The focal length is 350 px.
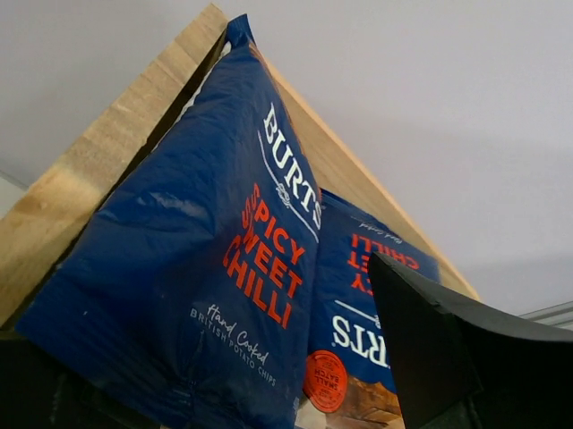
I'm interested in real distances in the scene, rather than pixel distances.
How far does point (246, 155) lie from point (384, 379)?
0.15m

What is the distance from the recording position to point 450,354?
0.08 m

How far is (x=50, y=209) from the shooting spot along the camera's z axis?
0.09m

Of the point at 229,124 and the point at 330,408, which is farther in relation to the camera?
the point at 330,408

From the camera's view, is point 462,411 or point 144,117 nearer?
point 462,411

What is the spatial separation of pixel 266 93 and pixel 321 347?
13.3cm

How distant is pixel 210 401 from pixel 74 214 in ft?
0.22

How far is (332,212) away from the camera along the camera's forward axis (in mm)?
263

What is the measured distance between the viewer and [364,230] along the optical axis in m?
0.27

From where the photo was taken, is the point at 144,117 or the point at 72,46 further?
the point at 72,46

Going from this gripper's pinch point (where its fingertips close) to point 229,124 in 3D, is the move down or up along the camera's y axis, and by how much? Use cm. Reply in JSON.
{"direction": "up", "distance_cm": 5.4}

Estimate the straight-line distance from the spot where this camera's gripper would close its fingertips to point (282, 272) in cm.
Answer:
0.7

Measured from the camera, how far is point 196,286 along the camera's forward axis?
0.10 metres

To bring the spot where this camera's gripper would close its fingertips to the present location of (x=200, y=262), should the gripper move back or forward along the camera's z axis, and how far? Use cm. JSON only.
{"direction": "back", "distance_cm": 4.6}

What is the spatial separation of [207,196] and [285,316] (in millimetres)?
68

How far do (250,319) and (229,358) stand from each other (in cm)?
1.8

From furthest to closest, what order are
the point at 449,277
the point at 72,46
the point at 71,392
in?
the point at 72,46, the point at 449,277, the point at 71,392

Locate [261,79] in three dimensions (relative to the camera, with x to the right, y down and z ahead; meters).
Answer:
(-0.012, -0.067, 0.167)

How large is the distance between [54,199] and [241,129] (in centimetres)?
7.1

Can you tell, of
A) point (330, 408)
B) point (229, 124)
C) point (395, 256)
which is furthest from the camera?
point (395, 256)

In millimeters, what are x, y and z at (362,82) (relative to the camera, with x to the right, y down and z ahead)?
(83, -152, 390)

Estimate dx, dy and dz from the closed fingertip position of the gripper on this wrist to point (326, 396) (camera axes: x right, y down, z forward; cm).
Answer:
(2.1, 7.1, 2.5)

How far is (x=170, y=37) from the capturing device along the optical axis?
369 mm

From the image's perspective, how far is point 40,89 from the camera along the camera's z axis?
42.9 centimetres

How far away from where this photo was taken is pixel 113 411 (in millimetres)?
79

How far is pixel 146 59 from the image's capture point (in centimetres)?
38.8

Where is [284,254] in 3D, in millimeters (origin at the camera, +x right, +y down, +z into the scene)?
(-2, 17, 159)
